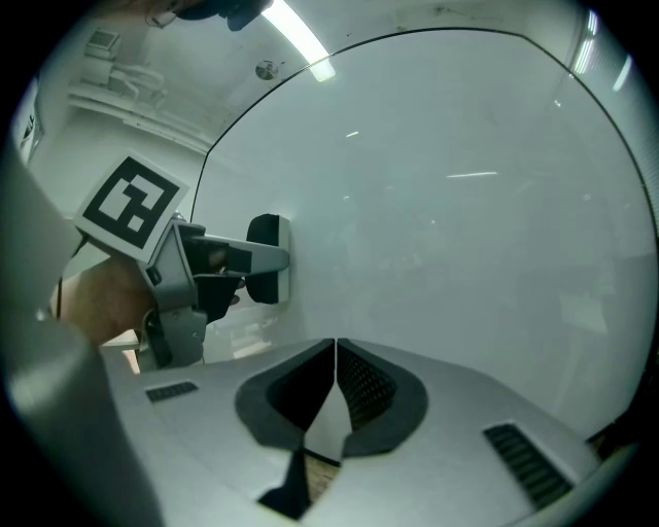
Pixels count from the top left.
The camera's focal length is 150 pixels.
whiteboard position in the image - (464, 205)
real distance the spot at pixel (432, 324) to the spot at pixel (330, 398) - 5.5 inches.
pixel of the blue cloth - Not in the image.
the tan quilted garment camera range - No tan quilted garment visible.
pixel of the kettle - No kettle in view.
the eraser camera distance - 7.1 inches.
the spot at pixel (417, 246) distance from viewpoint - 4.8 inches.
